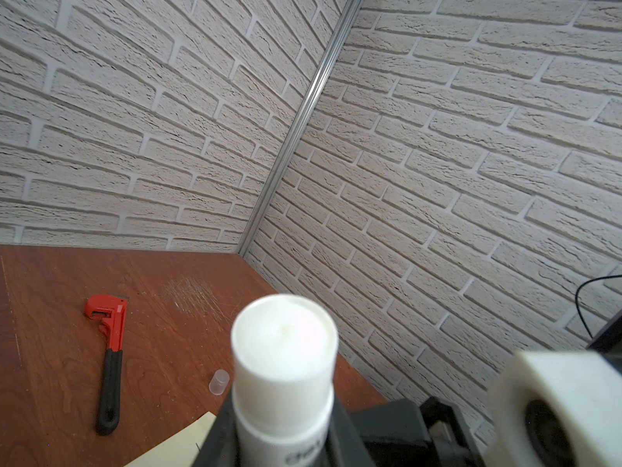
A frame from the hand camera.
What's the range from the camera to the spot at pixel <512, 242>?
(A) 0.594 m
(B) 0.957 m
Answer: A
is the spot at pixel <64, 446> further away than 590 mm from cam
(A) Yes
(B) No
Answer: B
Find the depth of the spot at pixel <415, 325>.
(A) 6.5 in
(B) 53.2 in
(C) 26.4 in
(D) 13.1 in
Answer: C
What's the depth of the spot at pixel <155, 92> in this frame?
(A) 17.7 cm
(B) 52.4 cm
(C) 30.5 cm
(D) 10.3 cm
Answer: B
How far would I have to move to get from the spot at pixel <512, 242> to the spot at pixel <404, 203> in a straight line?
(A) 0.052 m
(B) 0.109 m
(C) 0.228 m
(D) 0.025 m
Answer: C
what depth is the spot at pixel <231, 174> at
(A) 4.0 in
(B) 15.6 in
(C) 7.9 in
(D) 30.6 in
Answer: D
